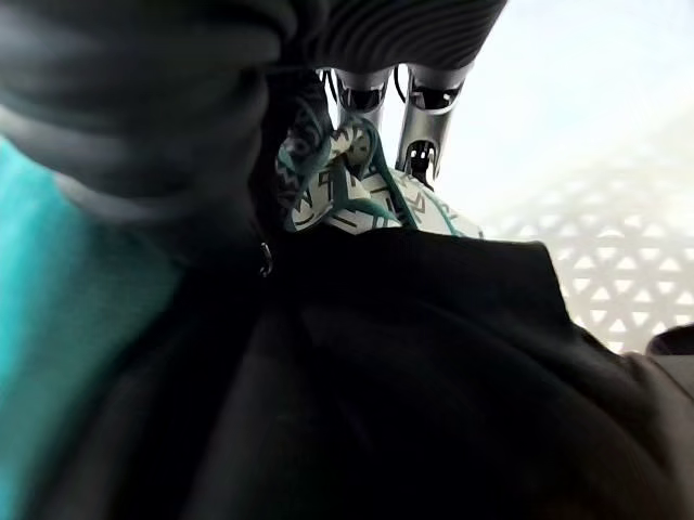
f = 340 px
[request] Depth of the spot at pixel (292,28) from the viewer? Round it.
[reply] Approximately 7 cm.
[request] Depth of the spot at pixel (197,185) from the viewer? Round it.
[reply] Approximately 6 cm.
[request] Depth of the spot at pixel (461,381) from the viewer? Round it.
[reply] Approximately 6 cm.
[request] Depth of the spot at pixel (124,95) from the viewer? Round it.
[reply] Approximately 4 cm.
